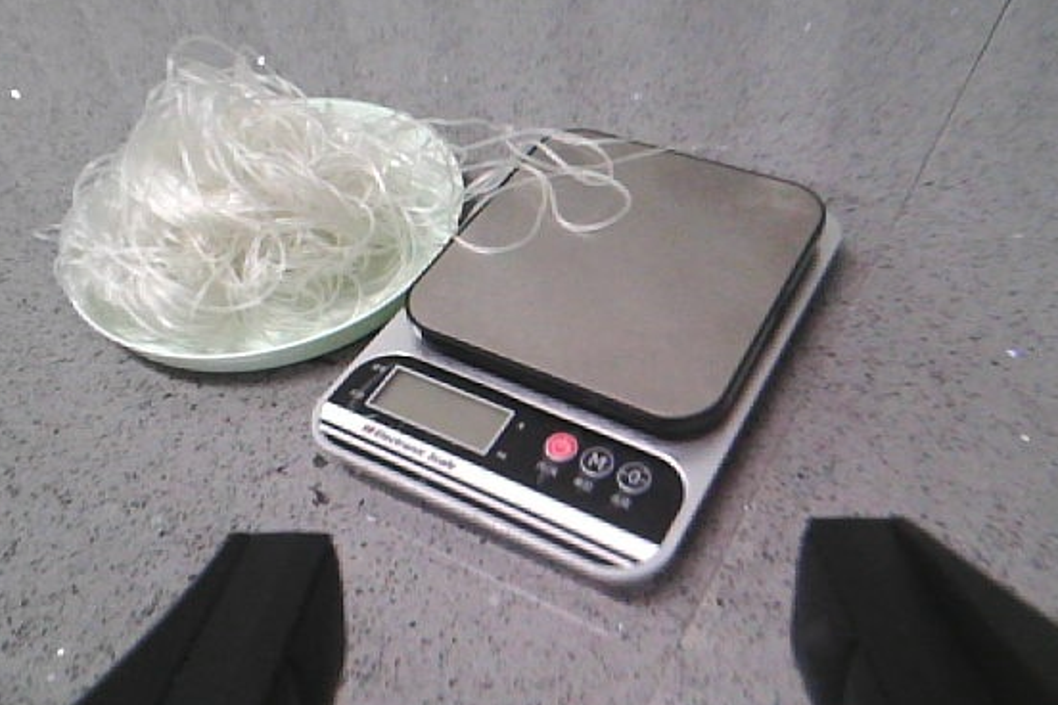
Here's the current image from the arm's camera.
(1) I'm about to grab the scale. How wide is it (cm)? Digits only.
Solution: 14.1
